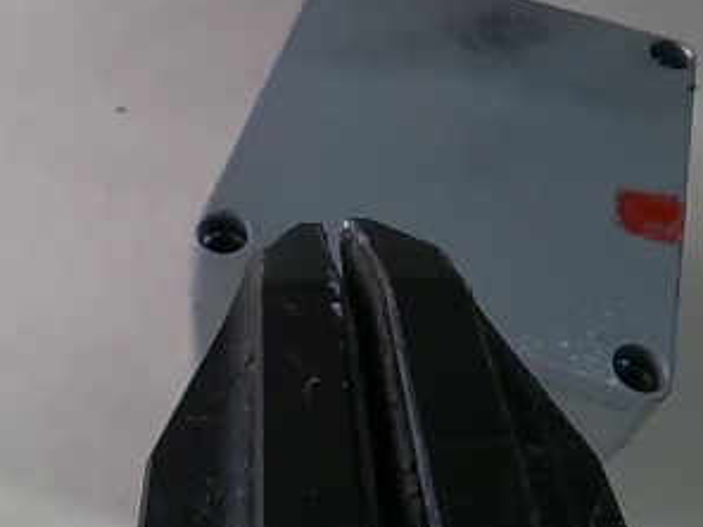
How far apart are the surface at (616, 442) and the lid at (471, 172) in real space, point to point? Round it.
Roughly 5 centimetres in a straight line.
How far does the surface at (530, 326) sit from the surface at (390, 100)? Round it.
Around 5 centimetres.
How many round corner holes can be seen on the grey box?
Three are visible.
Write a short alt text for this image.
A black gripper in front of a grey box with a red mark on it, on a pale surface.
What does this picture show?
It shows a robot's wrist-camera or gripper view of black gripper jaws, almost closed, over a grey box with round holes at its corners and a red patch near one edge.
